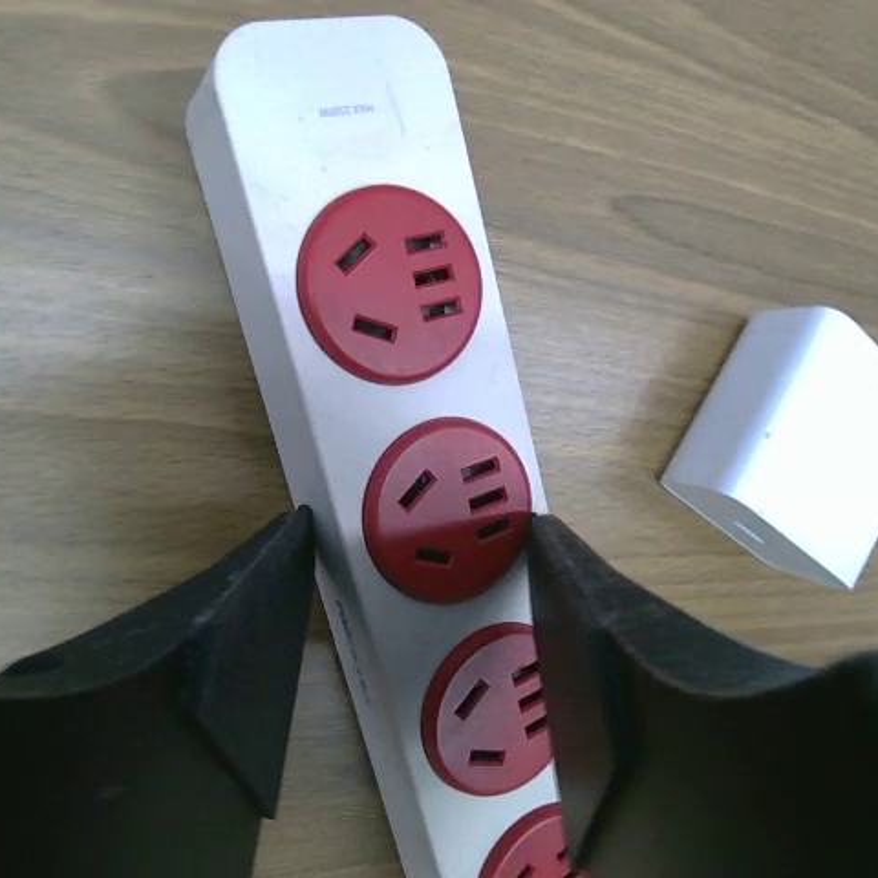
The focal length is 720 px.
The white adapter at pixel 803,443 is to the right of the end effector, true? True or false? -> True.
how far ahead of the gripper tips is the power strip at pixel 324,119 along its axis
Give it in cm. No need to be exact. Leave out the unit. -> 4
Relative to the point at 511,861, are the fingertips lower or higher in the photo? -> Higher.
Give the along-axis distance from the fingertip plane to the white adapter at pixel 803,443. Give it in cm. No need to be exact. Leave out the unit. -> 3
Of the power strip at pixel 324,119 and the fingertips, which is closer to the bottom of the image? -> The fingertips.
